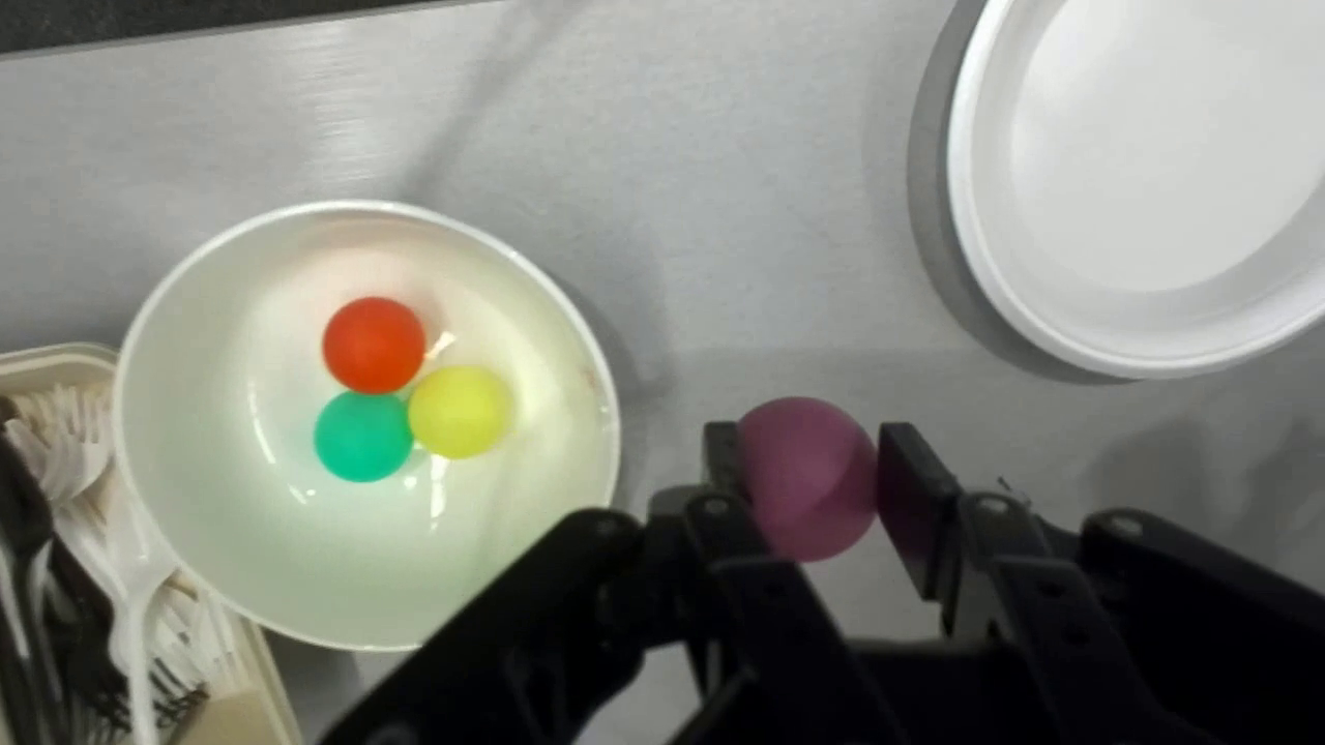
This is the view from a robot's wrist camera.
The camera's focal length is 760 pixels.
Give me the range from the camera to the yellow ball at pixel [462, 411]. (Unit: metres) Approx. 0.317 m
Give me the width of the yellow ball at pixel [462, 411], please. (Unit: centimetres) Approx. 4.3 cm
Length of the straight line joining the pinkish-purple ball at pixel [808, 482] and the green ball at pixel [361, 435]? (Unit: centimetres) Approx. 20.8 cm
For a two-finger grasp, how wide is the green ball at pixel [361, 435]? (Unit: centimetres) Approx. 4.0 cm
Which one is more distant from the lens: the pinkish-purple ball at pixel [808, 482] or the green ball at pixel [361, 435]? The green ball
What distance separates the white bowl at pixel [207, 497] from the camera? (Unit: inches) Approx. 12.0 in
